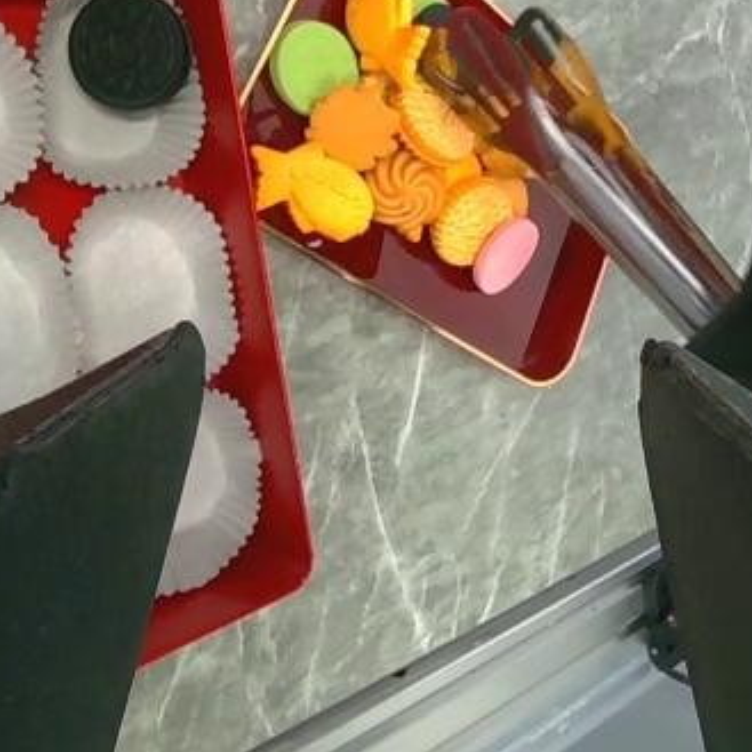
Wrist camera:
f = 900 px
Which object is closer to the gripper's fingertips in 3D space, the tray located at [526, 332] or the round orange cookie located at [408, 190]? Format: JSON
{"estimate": "round orange cookie"}
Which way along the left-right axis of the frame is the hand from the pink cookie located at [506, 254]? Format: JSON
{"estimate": "left"}
